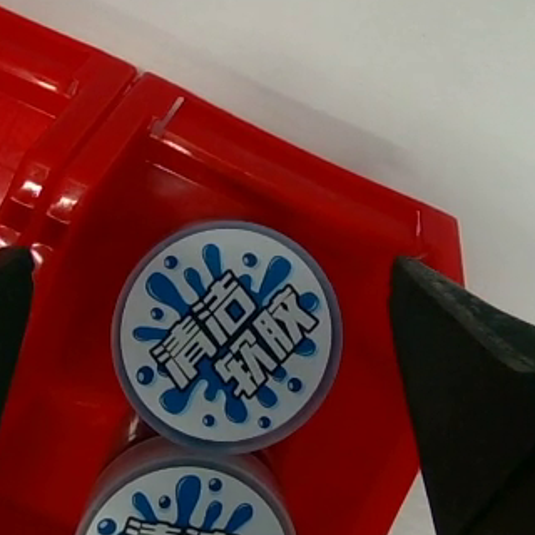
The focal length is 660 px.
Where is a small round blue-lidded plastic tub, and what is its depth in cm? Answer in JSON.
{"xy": [178, 519], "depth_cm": 17.6}
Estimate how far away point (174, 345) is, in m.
0.18
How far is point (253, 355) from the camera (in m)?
0.18
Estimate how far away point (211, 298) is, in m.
0.18
